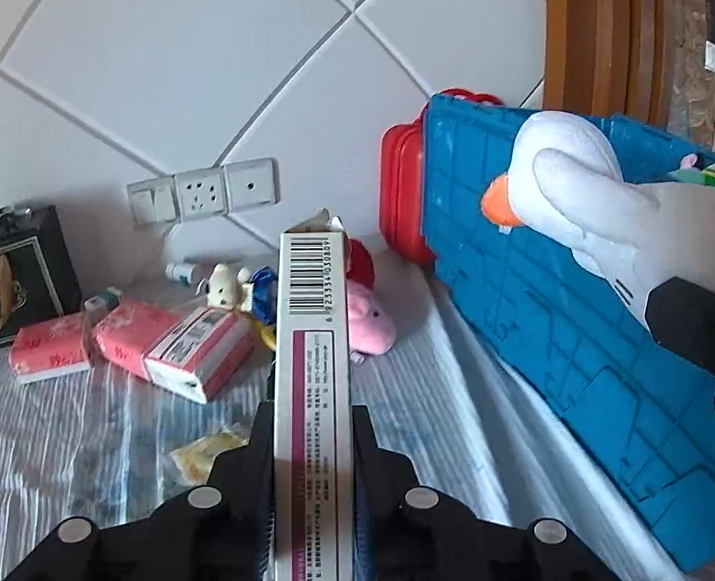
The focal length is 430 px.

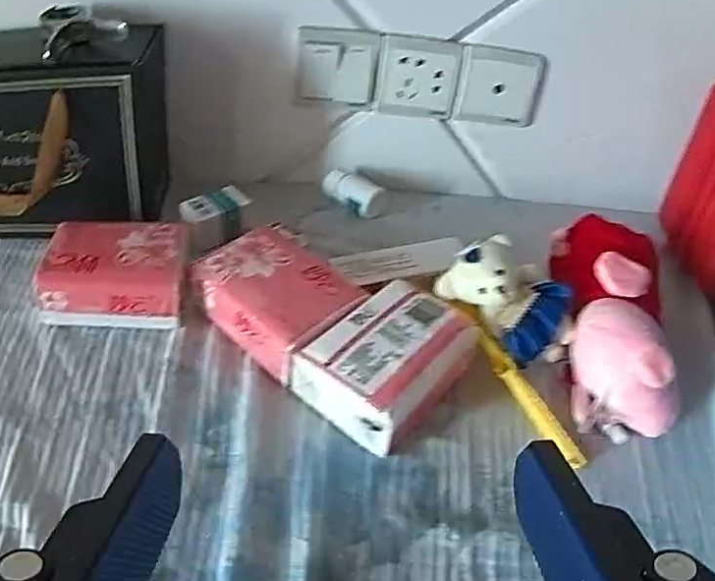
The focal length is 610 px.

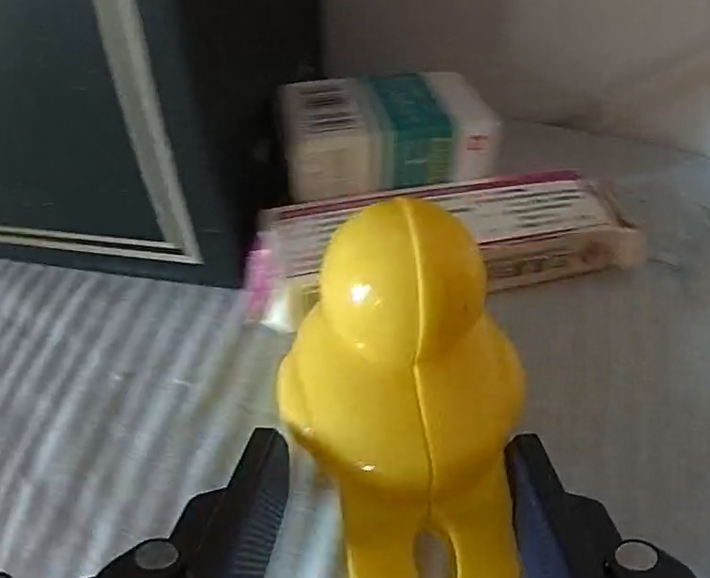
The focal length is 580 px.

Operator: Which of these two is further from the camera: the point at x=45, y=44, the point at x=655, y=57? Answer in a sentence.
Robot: That would be the point at x=655, y=57.
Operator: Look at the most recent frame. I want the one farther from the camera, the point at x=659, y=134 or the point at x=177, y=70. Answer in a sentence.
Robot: The point at x=659, y=134 is deeper.
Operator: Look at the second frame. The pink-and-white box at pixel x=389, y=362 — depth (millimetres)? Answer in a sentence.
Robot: The pink-and-white box at pixel x=389, y=362 sits about 361 mm away.
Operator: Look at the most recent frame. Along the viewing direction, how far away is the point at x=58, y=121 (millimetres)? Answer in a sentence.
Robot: It's roughly 110 mm from the lens.
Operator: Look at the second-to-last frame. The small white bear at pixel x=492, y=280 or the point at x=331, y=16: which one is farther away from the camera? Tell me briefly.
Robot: The point at x=331, y=16, by depth.
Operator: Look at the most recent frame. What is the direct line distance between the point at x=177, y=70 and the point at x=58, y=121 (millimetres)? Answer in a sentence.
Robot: That's roughly 32 mm.
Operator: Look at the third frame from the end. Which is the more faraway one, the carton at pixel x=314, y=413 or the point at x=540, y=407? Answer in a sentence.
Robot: My answer is the point at x=540, y=407.
